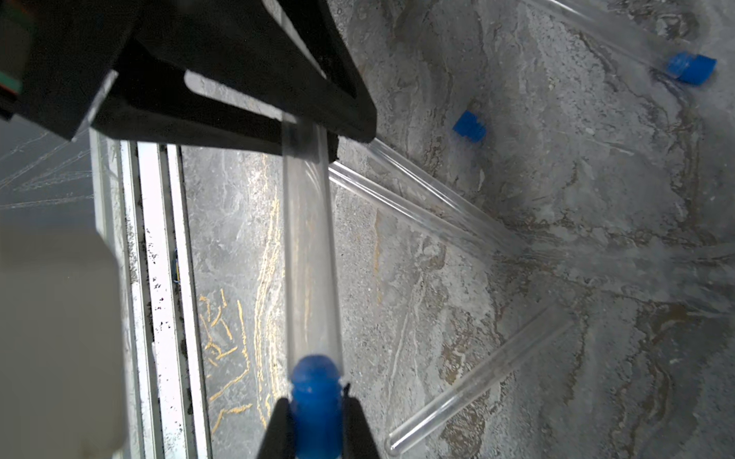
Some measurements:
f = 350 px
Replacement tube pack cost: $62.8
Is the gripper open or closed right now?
It's closed around a clear tube.
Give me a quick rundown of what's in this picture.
A black gripper is holding a clear tube with a blue cap at one end, above a grey marbled surface with more clear tubes and blue caps scattered on it.
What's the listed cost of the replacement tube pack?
$62.8
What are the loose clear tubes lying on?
They're lying on a grey, marble-patterned surface.
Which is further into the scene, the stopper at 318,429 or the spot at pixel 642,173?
The spot at pixel 642,173.
